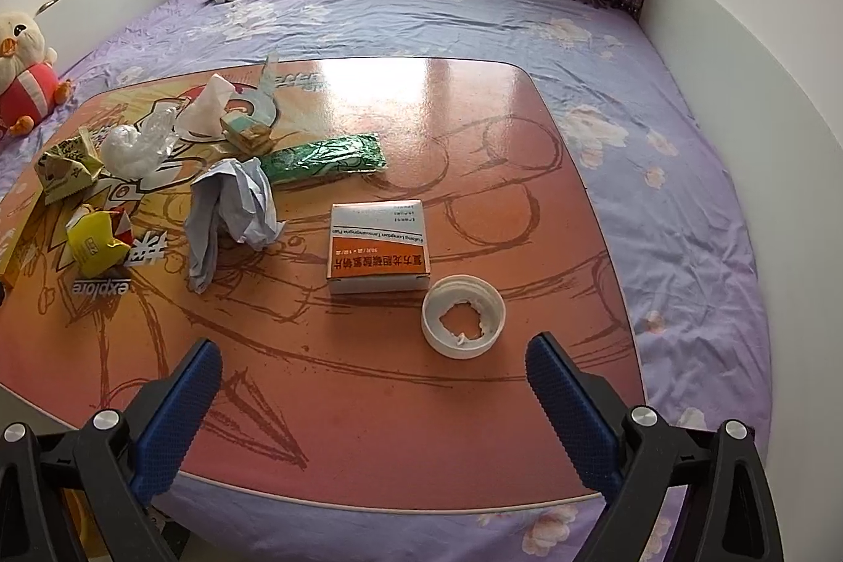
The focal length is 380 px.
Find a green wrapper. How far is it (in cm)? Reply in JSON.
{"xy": [348, 153], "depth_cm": 24.4}
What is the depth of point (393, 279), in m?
0.18
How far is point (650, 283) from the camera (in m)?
0.44
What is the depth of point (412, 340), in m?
0.17
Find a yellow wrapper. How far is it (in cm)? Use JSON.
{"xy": [94, 248], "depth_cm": 18.4}
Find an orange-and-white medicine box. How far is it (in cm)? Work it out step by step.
Pixel: (378, 248)
Endpoints: (329, 249), (427, 244)
Span in pixels = √((427 - 329)² + (249 - 244)²) = 98 px
True span ≈ 4.8 cm
Depth = focal length · true span / span in pixels = 380 · 4.8 / 98 = 18.6 cm
